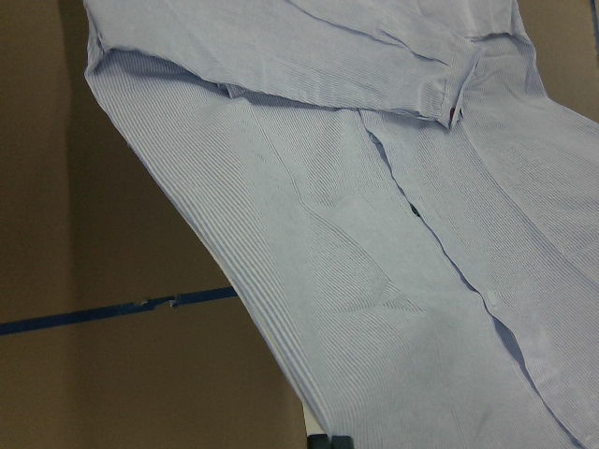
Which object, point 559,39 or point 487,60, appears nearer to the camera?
point 487,60

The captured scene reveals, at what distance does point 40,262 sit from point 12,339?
64 mm

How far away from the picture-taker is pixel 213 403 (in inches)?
15.78

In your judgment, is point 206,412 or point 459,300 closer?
point 459,300

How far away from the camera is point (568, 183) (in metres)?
0.460

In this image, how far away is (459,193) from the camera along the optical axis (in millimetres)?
430

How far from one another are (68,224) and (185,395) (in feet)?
0.595

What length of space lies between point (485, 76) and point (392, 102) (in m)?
0.170

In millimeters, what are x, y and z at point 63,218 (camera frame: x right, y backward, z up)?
(-201, -369, 7)

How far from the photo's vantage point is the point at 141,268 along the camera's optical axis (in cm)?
38.9

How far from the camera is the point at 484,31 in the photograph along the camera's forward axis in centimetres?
54.1

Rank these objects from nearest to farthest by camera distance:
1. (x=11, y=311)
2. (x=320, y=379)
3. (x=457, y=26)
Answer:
1. (x=320, y=379)
2. (x=11, y=311)
3. (x=457, y=26)

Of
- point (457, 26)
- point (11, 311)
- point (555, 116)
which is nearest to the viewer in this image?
point (11, 311)

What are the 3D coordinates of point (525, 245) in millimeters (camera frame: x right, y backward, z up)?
(213, -411, -17)

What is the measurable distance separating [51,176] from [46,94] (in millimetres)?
70

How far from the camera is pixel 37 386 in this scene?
1.155 ft

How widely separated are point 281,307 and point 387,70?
0.334 m

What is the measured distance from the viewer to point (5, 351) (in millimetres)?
346

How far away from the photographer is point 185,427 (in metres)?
0.391

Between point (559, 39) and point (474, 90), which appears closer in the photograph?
point (474, 90)

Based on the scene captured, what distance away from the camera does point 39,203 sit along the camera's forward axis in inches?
14.30

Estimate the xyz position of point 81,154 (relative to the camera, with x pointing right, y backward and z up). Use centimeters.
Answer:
(-18.9, -37.7, 6.3)

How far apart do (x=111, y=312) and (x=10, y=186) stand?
13.3cm
